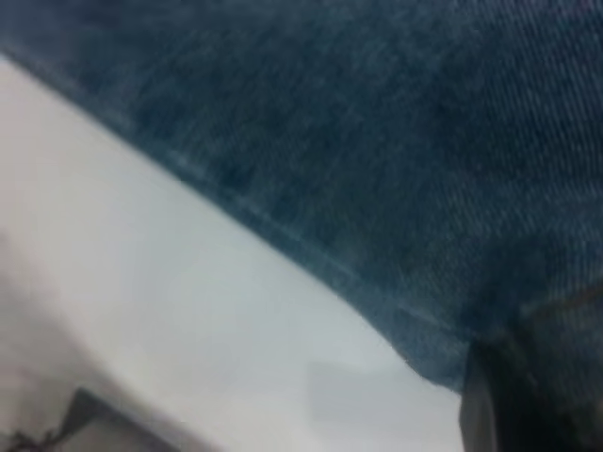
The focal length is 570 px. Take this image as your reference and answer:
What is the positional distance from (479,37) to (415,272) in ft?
0.160

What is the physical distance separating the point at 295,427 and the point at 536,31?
0.371 feet

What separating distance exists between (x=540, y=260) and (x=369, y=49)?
0.055 meters

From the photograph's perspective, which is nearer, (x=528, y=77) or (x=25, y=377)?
(x=528, y=77)

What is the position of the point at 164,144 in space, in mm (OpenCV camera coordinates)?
(-31, -20, 135)

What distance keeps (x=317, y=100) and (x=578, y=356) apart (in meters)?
0.074

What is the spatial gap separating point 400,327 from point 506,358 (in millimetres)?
24

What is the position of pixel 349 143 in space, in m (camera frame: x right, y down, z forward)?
(0.011, -0.019, 0.122)

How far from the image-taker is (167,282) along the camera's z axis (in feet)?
0.517

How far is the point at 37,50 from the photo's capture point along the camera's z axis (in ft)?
0.455

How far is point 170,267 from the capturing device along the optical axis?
0.512ft

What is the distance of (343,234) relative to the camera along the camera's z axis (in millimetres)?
126

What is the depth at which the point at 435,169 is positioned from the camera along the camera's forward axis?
0.387ft

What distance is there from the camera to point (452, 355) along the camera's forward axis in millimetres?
126

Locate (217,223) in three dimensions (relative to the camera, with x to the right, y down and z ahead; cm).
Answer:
(-2.1, -0.2, 14.9)

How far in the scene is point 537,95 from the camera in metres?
0.113

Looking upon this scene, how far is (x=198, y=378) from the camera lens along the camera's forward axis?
16.3 centimetres

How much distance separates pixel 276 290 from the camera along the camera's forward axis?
0.487 ft

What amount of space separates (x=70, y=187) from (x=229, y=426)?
8.0cm

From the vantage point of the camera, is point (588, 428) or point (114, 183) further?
point (114, 183)

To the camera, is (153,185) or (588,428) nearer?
(588,428)
